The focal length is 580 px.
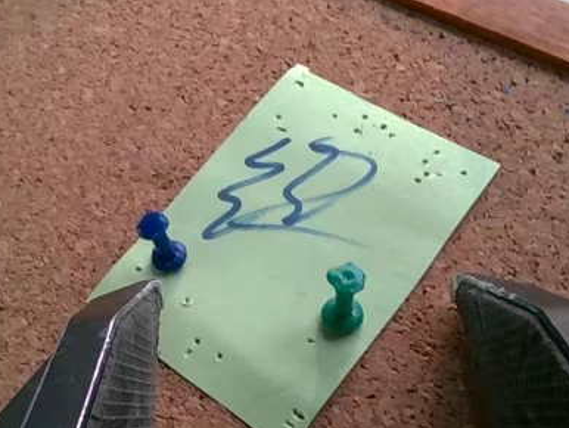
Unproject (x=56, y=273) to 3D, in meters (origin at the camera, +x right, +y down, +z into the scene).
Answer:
(-0.049, 0.013, 0.119)

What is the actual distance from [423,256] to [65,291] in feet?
0.240

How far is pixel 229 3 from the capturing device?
0.163 meters

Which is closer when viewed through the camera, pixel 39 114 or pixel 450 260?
pixel 450 260

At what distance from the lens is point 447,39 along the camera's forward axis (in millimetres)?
148

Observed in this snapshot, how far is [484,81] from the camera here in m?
0.140

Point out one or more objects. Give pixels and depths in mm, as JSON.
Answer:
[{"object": "green note", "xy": [319, 233], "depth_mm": 120}]

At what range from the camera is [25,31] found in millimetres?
164

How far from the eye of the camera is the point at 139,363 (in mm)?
86

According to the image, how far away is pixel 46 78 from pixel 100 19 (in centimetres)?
2.5

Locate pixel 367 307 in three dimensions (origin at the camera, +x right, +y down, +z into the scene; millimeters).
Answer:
(16, 18, 110)

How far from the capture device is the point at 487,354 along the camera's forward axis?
0.095 metres

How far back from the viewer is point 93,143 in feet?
0.455

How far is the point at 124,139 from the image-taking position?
13.9 centimetres

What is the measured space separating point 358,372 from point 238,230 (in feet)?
0.127

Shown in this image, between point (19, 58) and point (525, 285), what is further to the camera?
point (19, 58)

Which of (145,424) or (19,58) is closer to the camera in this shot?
(145,424)
